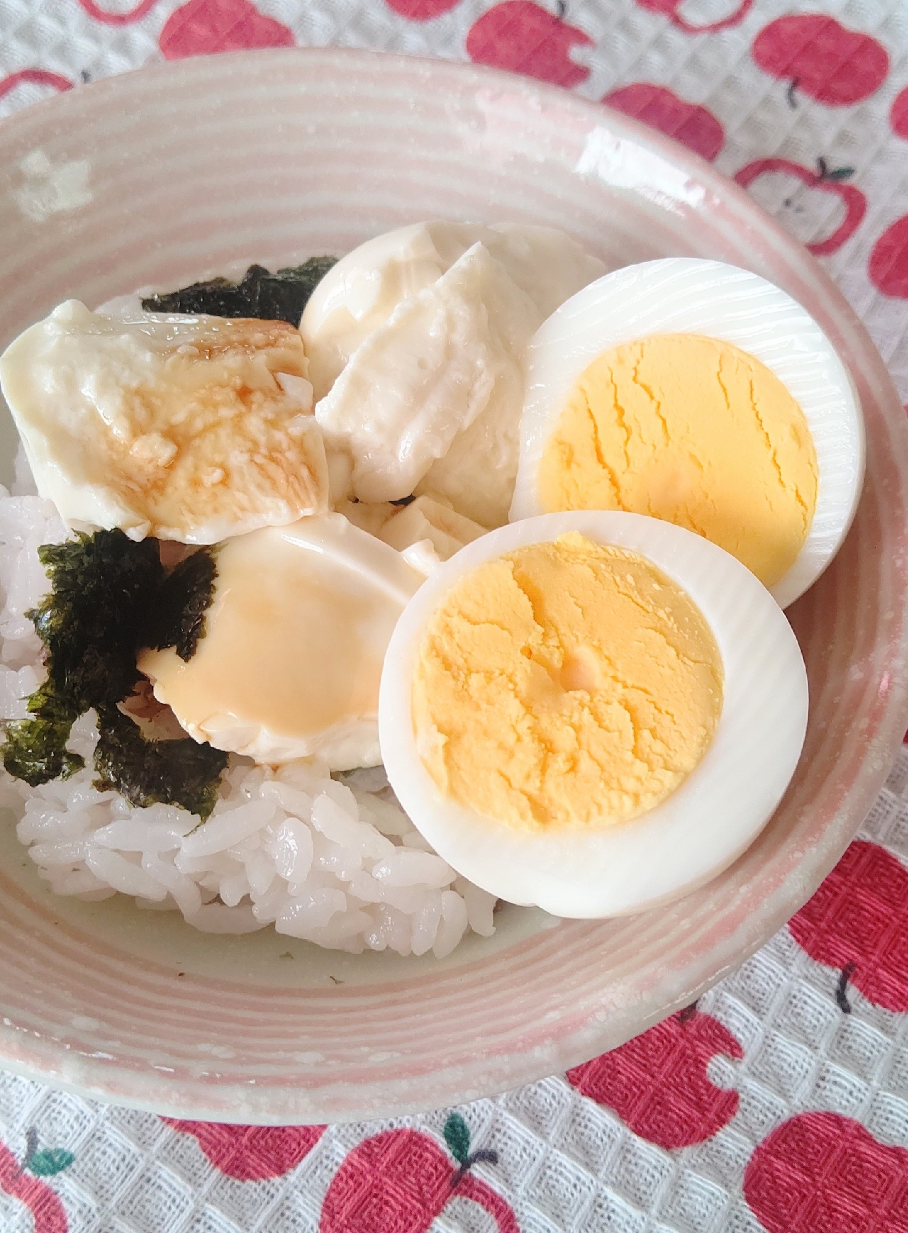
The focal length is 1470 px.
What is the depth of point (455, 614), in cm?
16.1
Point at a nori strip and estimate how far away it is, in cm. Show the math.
Location: (248, 293)
Endpoints: (144, 308), (334, 261)
Size in the image = √((334 − 144)² + (308 − 261)²) = 196 px
Actual size ≈ 2.7 cm
Distance from the camera = focal length × actual size / size in the image = 1470 × 2.7 / 196 = 20.3 cm
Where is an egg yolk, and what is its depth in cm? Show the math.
Location: (565, 686)
Endpoints: (414, 725), (718, 649)
Size in the image = √((718 − 414)² + (725 − 649)²) = 313 px
Actual size ≈ 3.3 cm
Distance from the camera = focal length × actual size / size in the image = 1470 × 3.3 / 313 = 15.5 cm
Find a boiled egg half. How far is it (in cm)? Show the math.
Location: (590, 710)
Endpoints: (379, 733), (804, 688)
Size in the image = √((804 − 379)² + (733 − 688)²) = 427 px
Actual size ≈ 4.6 cm
Distance from the camera = focal length × actual size / size in the image = 1470 × 4.6 / 427 = 15.8 cm
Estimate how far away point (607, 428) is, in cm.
17.6
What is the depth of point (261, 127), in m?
0.20
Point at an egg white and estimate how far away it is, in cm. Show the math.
Location: (678, 818)
Endpoints: (438, 851), (789, 633)
Size in the image = √((789 − 438)² + (851 − 633)²) = 413 px
Actual size ≈ 4.4 cm
Distance from the camera = focal length × actual size / size in the image = 1470 × 4.4 / 413 = 15.7 cm
